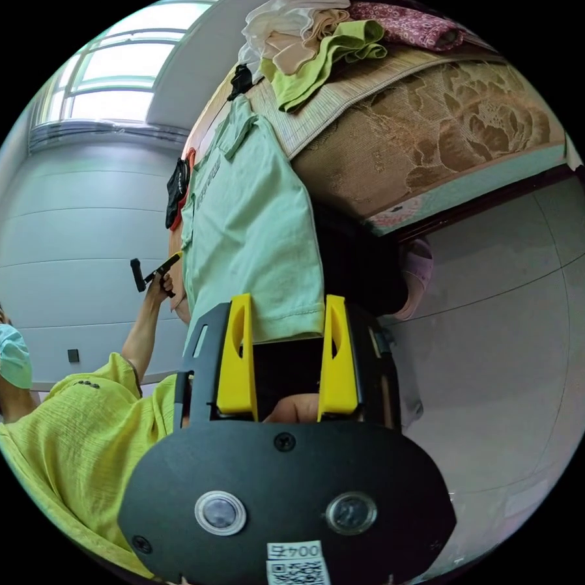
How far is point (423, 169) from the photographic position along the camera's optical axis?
17.3 centimetres

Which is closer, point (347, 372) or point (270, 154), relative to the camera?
point (347, 372)

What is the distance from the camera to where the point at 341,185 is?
0.754 feet

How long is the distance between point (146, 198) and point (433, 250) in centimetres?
236.5

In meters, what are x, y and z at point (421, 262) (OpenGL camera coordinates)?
(0.427, 0.105, -0.512)

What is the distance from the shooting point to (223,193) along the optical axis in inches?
14.78

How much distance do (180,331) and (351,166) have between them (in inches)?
66.22

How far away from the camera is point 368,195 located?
0.781ft

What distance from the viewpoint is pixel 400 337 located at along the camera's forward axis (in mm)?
600

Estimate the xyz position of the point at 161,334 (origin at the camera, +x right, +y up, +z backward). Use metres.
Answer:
(-1.115, -0.339, -1.285)

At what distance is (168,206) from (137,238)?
0.84 metres

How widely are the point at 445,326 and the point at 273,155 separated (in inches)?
26.47

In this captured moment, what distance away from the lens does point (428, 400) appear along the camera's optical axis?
481 millimetres

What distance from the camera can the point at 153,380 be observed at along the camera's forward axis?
1.08 meters

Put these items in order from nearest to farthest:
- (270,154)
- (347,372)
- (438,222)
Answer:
(347,372) → (270,154) → (438,222)

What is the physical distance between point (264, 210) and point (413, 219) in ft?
0.89

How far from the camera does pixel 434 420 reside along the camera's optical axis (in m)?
0.45

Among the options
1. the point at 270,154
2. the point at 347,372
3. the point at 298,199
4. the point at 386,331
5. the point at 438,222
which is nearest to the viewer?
the point at 347,372

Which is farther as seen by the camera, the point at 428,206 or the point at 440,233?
the point at 440,233

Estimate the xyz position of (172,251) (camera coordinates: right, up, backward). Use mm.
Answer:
(-655, 234, -866)

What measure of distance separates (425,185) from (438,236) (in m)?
0.42

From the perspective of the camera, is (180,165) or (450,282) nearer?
(450,282)

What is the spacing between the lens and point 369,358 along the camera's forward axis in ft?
0.24
